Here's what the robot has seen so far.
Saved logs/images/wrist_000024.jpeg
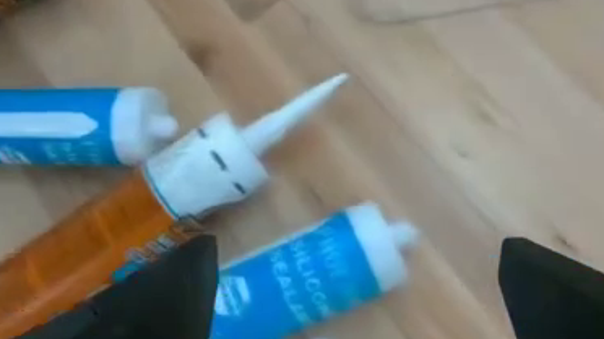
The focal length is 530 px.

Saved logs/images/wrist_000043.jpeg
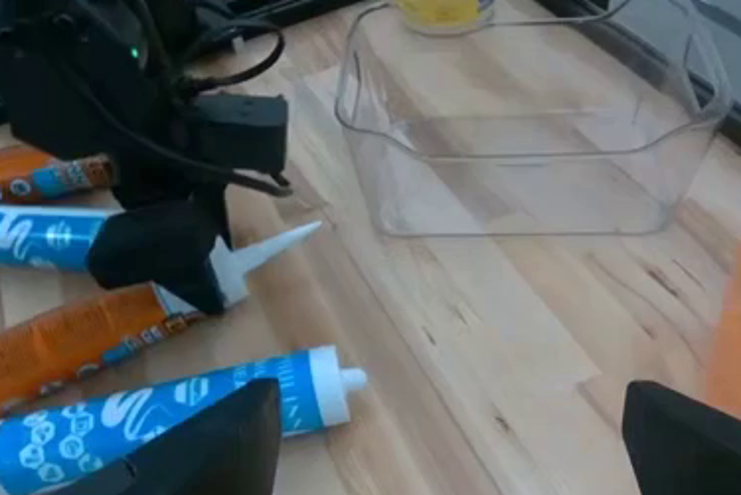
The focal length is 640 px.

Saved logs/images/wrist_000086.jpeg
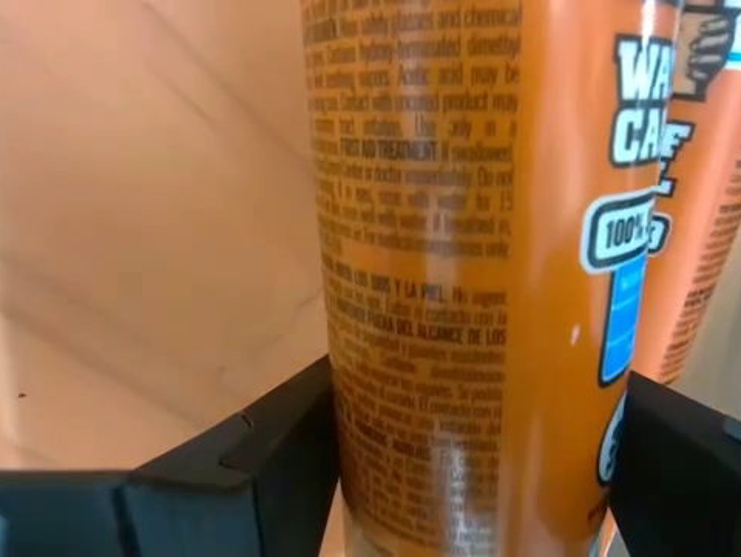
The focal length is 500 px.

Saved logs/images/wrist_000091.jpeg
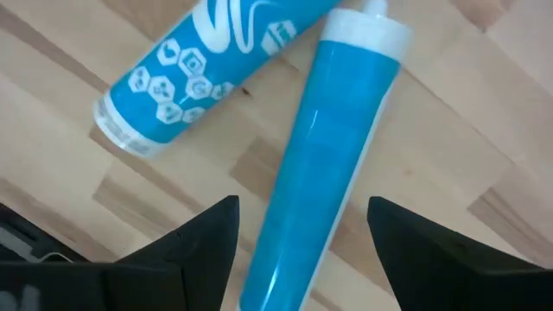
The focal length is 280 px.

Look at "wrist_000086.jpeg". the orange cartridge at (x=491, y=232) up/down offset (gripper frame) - up: 4.0 cm
